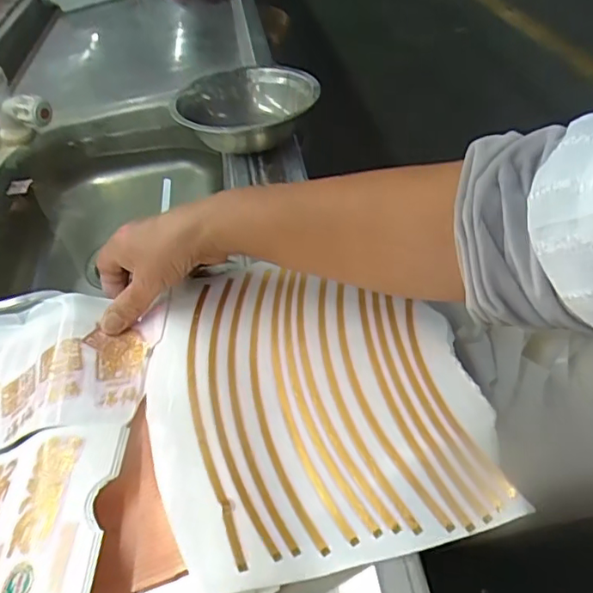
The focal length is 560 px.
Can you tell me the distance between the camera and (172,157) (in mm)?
799

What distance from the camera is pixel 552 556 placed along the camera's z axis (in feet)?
3.024

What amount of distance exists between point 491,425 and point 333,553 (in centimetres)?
11.7

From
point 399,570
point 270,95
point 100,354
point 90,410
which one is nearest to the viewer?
point 399,570

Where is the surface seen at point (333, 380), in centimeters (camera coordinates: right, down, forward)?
(2.5, 5.7, 37.9)

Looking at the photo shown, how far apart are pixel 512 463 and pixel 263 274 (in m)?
0.606

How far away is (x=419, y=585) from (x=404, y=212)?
0.682ft

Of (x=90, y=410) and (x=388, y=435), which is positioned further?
(x=90, y=410)

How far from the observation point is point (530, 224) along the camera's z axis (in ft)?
0.898

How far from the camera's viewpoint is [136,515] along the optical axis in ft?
1.081

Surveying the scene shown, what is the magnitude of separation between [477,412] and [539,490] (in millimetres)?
642

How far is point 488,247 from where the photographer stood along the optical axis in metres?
0.304

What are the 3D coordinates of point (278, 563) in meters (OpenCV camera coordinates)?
(-0.009, 0.136, 0.284)

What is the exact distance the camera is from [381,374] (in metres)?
0.371

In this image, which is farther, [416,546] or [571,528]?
[571,528]

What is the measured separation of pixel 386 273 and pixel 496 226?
87 millimetres

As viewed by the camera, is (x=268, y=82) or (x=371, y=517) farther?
(x=268, y=82)

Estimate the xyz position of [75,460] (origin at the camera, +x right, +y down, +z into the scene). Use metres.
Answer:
(-0.132, 0.098, 0.334)

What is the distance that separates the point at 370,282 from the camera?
37.7cm

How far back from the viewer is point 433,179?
34.6cm

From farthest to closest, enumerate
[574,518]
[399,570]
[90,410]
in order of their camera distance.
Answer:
[574,518]
[90,410]
[399,570]

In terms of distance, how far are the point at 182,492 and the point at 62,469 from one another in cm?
7.7

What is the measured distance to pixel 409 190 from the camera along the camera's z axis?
347 mm
